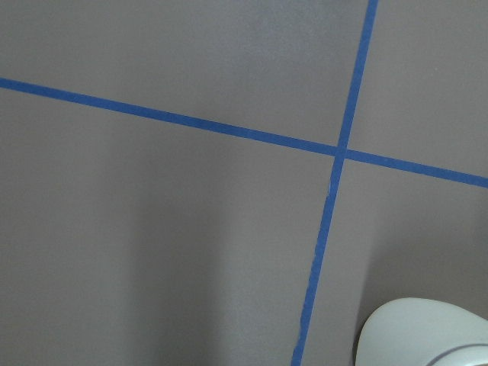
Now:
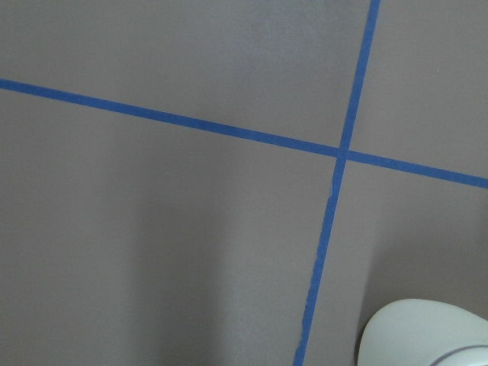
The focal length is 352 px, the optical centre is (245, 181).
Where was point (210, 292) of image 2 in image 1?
[208, 291]
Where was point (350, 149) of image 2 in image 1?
[348, 147]
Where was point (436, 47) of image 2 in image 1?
[434, 46]
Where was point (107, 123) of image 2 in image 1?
[104, 122]
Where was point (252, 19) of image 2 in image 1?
[250, 17]
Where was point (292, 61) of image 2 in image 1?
[290, 60]
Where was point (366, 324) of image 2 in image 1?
[364, 323]
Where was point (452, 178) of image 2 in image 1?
[450, 177]
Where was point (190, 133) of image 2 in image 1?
[188, 132]
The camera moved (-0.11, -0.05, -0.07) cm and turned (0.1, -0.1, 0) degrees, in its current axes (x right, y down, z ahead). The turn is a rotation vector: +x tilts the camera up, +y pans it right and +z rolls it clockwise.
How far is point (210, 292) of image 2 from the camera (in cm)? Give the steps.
In image 1: (208, 291)
Lens distortion: small
Corrected for the turn = (208, 291) rotated by (-0.1, 0.1, 0) degrees = (209, 292)
Shift in x = 209 - 210 = -1 px, too small to triangulate
Estimated depth ≈ 36.6 cm
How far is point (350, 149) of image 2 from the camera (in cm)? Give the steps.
In image 1: (348, 147)
Lens distortion: small
Corrected for the turn = (348, 147) rotated by (-0.1, 0.1, 0) degrees = (349, 148)
Shift in x = 349 - 350 = -1 px, too small to triangulate
Estimated depth ≈ 36.3 cm
